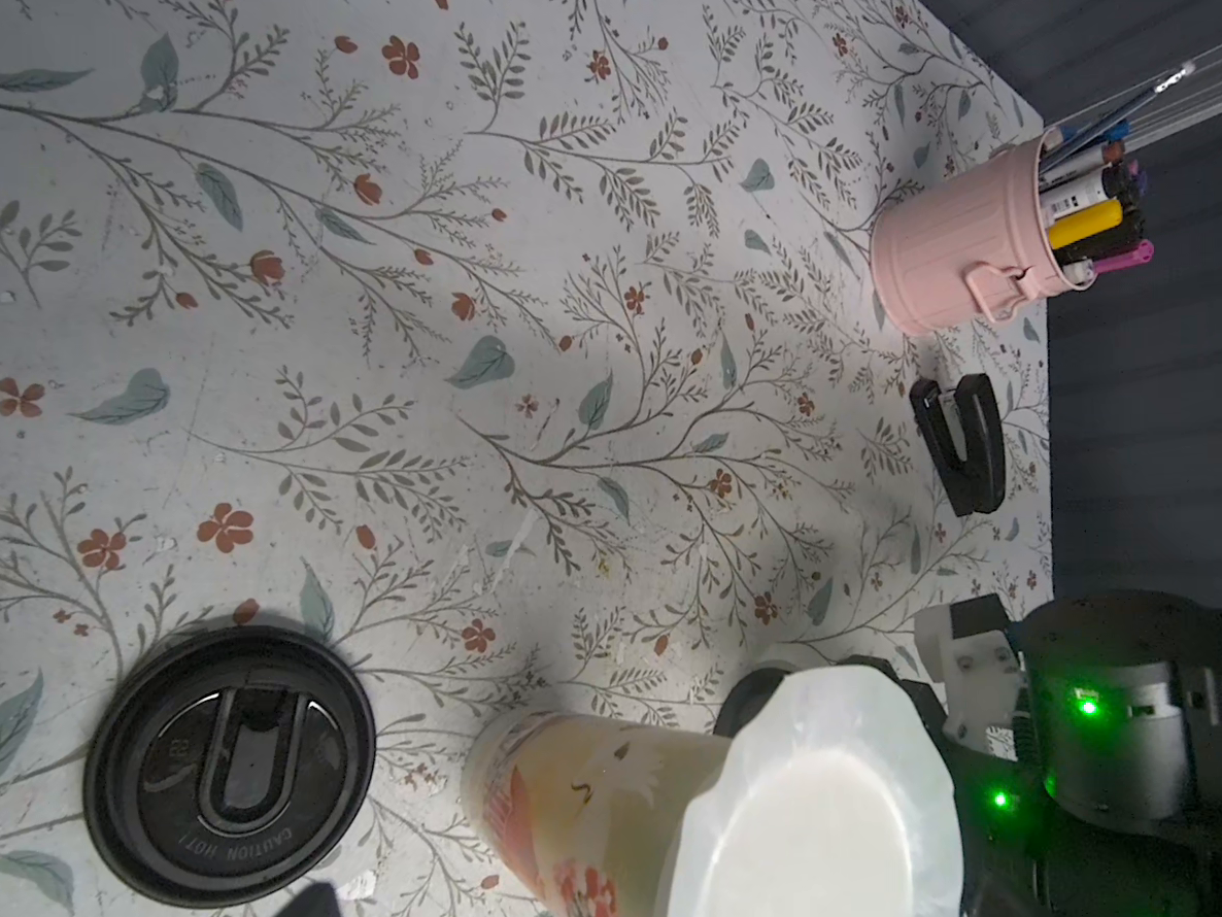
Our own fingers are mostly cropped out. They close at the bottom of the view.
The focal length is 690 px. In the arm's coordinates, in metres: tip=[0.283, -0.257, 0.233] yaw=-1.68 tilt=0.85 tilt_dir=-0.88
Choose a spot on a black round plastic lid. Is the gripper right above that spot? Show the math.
Black round plastic lid: at (237, 742)
Going straight down, the gripper lands at: (310, 722)
Offset right in the picture ≈ -0.022 m
Offset up in the picture ≈ -0.003 m
Picture right, in the arm's axes = (cos(yaw), sin(yaw)) = (cos(-1.68), sin(-1.68)) = (-0.109, -0.994)
Picture up, in the arm's axes = (-sin(yaw), cos(yaw)) = (0.994, -0.109)
Move = offset right × picture right + offset up × picture up = -0.022 × (-0.109, -0.994) + (-0.003) × (0.994, -0.109) = (-0.001, 0.022) m
Goal = tip + move = (0.283, -0.257) + (-0.001, 0.022) = (0.282, -0.235) m
Length of the move = √((-0.001)² + 0.022²) = 0.022 m
Lined up (within 0.02 m)? 0.022 ≥ 0.02, so no
